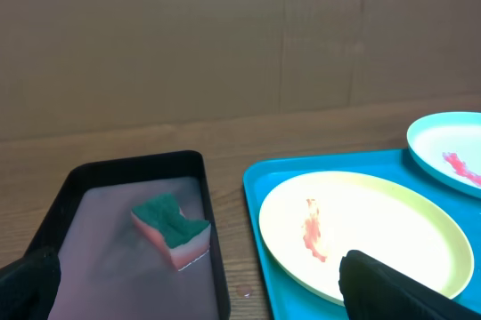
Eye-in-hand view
Which would be closer to the fingertips, the tray at 390,164 or the green-topped sponge at 178,235?
the green-topped sponge
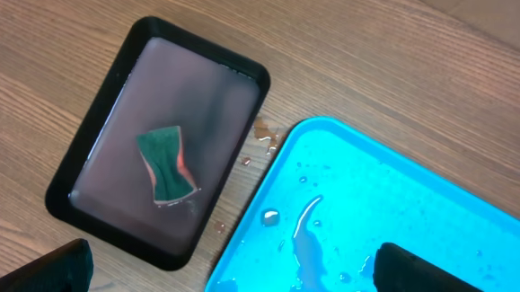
Which would be closer to the fingertips, the green sponge at 159,143 or the black tray at 149,29?
the green sponge
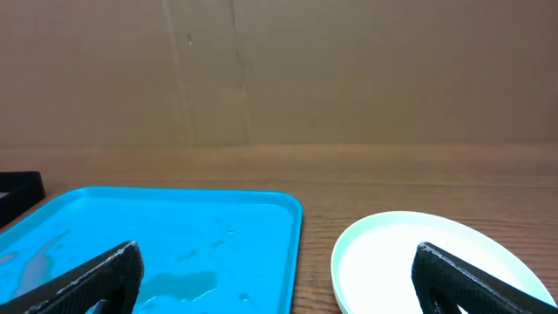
Which would be closer to the fingertips, the tray at 218,236 or the plate at 372,256?
the plate
